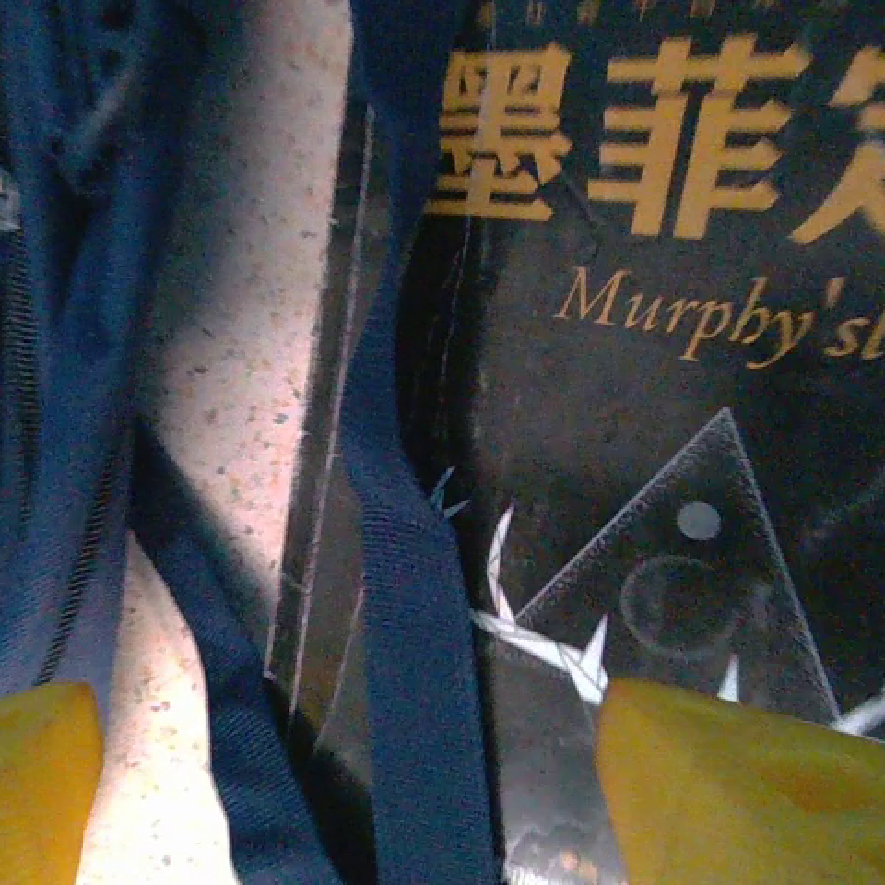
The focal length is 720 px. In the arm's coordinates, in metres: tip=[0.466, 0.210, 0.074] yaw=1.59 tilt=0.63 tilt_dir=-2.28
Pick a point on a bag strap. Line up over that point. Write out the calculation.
Bag strap: at (408, 648)
Going straight down, the gripper lands at: (455, 633)
Offset right in the image ≈ -0.009 m
Offset up in the image ≈ -0.004 m
Image right, in the arm's axes = (cos(yaw), sin(yaw)) = (cos(1.59), sin(1.59)) = (-0.019, 1.000)
Image up, in the arm's axes = (-sin(yaw), cos(yaw)) = (-1.000, -0.019)
Move = offset right × image right + offset up × image up = -0.009 × (-0.019, 1.000) + (-0.004) × (-1.000, -0.019) = (0.004, -0.009) m
New position = tip + move = (0.466, 0.210) + (0.004, -0.009) = (0.470, 0.201) m
Distance to move = √(0.004² + (-0.009)²) = 0.010 m
Already lined up (within 0.02 m)? 0.010 < 0.02, so yes
